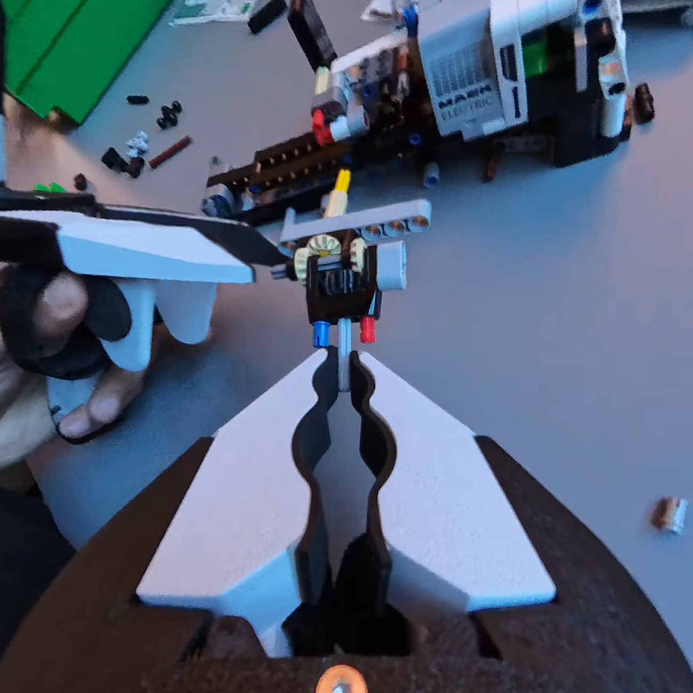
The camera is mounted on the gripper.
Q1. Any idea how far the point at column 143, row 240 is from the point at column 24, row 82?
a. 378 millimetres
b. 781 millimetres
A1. a

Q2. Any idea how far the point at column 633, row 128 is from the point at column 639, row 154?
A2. 13 millimetres

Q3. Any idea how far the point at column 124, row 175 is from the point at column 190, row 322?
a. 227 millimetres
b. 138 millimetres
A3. a

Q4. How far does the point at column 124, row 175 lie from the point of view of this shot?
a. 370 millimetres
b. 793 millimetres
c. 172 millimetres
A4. a

